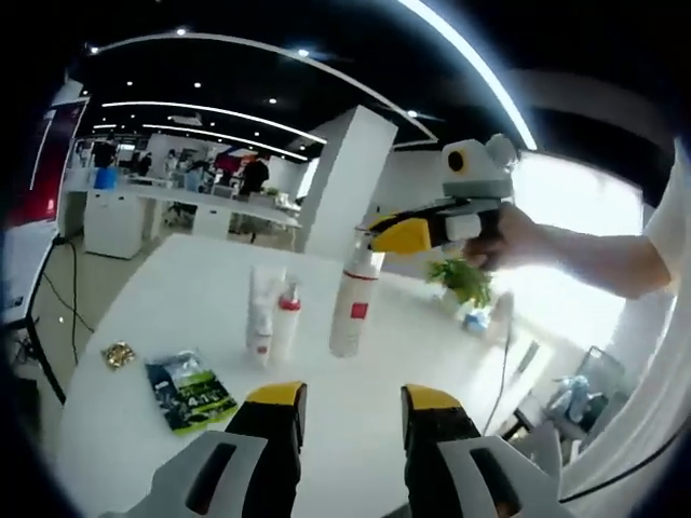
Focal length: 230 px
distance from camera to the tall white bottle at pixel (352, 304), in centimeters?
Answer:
It's roughly 19.3 centimeters from the lens.
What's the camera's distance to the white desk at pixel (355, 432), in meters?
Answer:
About 0.309 meters from the camera.
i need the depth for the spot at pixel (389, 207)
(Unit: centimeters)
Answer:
About 346.1 centimeters from the camera.
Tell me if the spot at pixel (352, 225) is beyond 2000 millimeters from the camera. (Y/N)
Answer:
Y
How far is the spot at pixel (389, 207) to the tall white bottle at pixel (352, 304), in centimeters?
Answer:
352.0 centimeters or so.
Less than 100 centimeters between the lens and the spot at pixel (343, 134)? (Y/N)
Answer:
N
